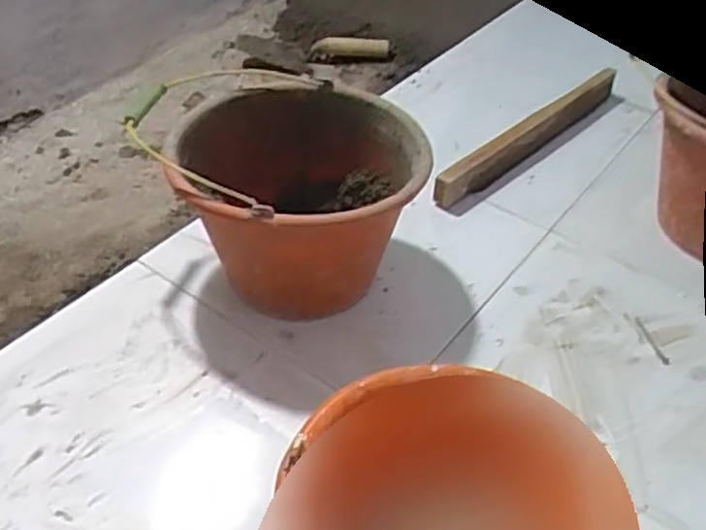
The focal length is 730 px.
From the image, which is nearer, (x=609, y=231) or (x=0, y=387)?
(x=0, y=387)

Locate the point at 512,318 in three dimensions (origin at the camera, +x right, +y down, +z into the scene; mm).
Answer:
(198, 67, 901)

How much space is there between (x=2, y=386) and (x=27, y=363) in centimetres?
4.1

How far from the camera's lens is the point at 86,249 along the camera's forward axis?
1.04 metres

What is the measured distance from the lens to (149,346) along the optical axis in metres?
0.85

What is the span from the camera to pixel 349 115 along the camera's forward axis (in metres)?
0.90

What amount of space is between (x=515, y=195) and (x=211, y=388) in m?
0.56

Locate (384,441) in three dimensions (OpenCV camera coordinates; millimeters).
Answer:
(25, 139, 573)

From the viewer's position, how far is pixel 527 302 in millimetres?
924

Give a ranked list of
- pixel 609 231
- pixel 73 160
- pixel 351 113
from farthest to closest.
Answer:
pixel 73 160 → pixel 609 231 → pixel 351 113

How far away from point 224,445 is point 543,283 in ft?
1.50

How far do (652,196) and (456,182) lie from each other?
294 millimetres

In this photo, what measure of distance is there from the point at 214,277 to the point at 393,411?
0.41 m

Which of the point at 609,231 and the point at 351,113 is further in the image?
the point at 609,231

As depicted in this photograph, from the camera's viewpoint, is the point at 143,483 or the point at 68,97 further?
the point at 68,97

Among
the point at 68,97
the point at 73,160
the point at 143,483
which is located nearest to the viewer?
the point at 143,483

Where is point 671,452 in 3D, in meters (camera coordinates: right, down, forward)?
(0.338, 0.199, 0.770)

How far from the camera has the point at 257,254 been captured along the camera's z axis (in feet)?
2.57

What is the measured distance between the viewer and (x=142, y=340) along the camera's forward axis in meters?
0.87

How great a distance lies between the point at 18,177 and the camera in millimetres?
1156

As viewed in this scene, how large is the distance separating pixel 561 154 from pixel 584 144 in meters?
0.07

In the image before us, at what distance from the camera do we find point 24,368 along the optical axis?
834mm

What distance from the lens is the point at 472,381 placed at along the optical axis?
547 mm
